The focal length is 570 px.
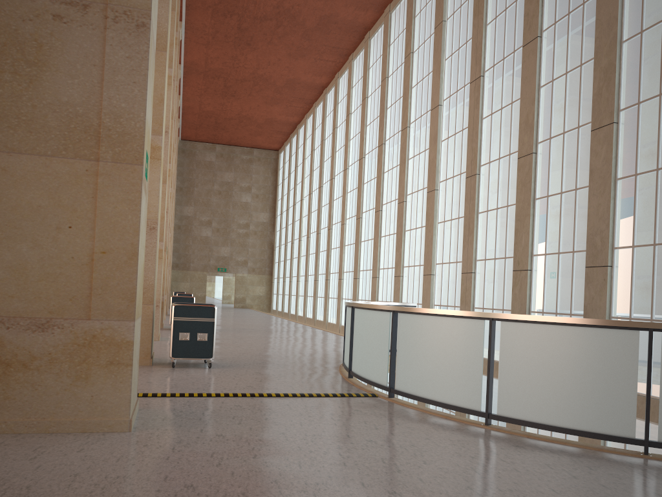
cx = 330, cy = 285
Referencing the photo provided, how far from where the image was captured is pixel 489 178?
19.7 metres

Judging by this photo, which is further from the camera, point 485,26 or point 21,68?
point 485,26

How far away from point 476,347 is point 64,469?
6066mm

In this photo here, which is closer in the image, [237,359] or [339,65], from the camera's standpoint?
[237,359]

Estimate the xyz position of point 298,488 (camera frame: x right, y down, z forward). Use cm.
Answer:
(-32, 200, 565)

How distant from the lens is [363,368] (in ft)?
39.9

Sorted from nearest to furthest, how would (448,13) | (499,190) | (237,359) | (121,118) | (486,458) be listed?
(486,458), (121,118), (237,359), (499,190), (448,13)

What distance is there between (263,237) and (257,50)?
27420 millimetres

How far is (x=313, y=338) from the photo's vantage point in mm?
24995

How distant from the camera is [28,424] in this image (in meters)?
7.20

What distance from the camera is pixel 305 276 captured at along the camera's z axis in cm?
4632

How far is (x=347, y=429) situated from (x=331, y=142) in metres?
34.2

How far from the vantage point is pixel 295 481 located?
5.88 meters

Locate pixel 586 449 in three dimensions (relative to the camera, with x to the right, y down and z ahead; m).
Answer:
(3.46, 2.21, 7.76)

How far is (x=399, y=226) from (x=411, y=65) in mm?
7544

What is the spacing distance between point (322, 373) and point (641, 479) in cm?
840

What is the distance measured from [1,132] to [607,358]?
8455 mm

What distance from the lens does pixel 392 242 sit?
92.8 feet

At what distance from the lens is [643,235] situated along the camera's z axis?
1306 centimetres

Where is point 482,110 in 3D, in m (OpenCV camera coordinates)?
(5.39, -6.24, 20.34)

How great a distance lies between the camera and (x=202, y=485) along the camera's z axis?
18.5 feet

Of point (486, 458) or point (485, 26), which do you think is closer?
point (486, 458)

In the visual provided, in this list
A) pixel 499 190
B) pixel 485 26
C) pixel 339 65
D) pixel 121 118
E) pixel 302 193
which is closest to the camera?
pixel 121 118
